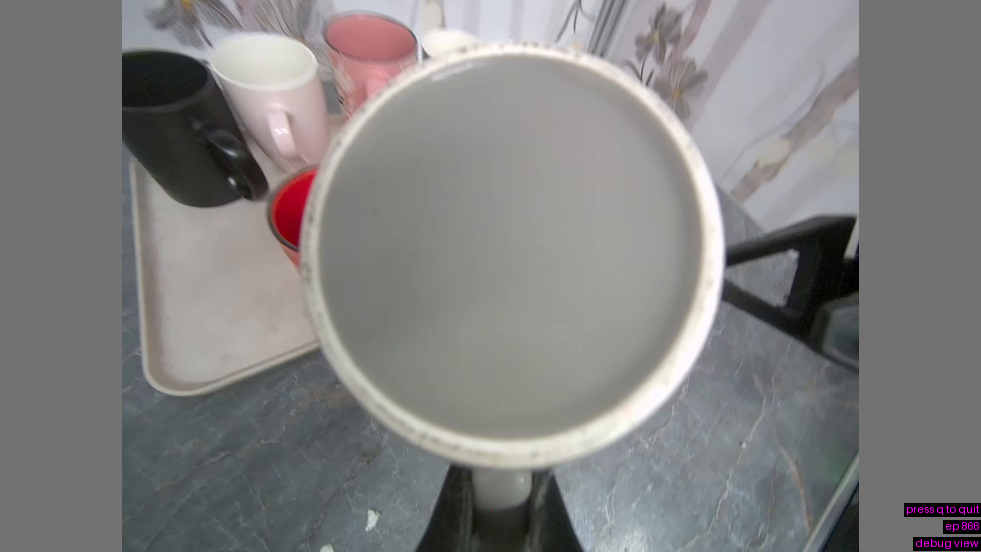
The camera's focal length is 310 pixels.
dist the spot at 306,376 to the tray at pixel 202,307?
Approximately 10.6 cm.
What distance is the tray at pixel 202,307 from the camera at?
Approximately 26.8 cm.
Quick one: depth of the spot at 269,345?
Approximately 26.2 cm.
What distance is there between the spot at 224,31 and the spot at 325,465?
Approximately 50.7 cm.
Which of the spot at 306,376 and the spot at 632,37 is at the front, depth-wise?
The spot at 306,376.
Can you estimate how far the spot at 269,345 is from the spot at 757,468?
Approximately 45.4 cm.
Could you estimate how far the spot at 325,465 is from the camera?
Approximately 23.3 cm.
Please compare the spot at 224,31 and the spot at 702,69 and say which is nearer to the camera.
The spot at 224,31.
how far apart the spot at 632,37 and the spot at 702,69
Approximately 17.0 cm.
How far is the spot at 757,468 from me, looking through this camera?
Approximately 28.7 cm.
